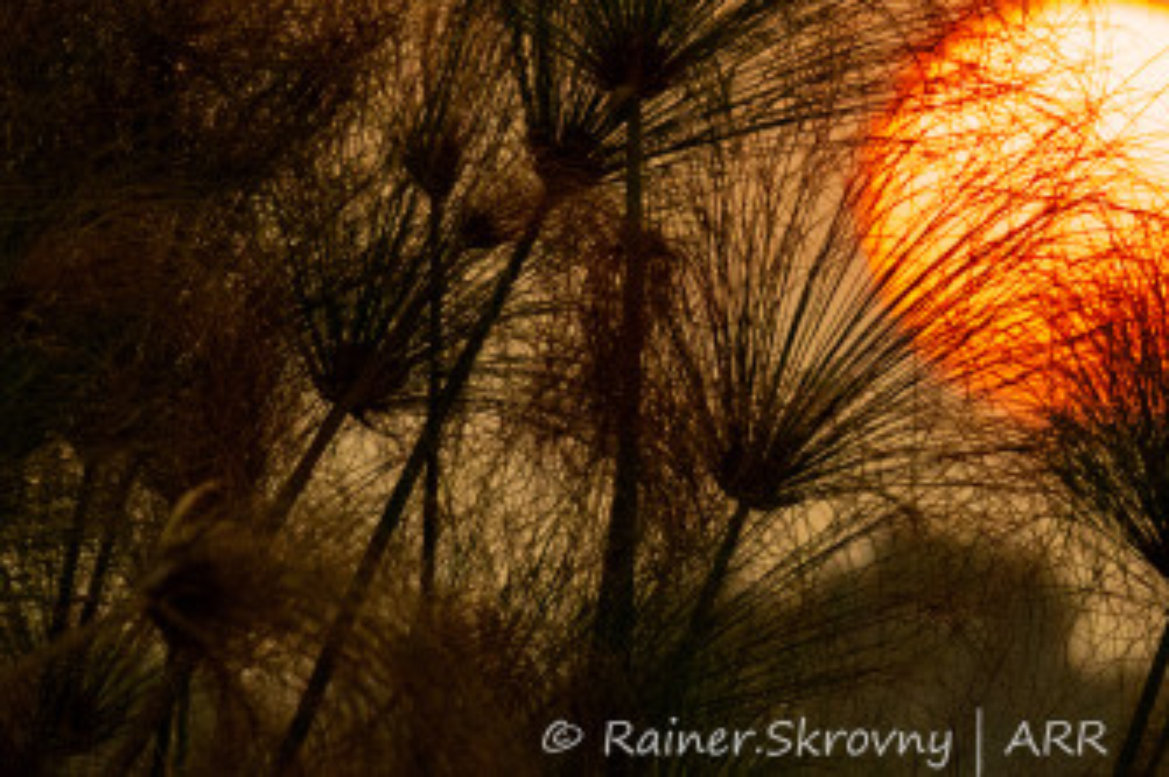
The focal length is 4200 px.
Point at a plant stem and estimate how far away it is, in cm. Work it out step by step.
Position in the image: (624, 414)
Endpoints: (617, 666), (638, 92)
Span in pixels = √((638 − 617)² + (666 − 92)²) = 574 px
Actual span ≈ 40.0 cm
Distance from the camera = focal length × actual span ÷ span in pixels = 4200 × 40.0 ÷ 574 = 292.7 cm
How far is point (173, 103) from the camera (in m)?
2.896
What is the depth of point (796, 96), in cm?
307.5
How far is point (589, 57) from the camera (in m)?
2.947
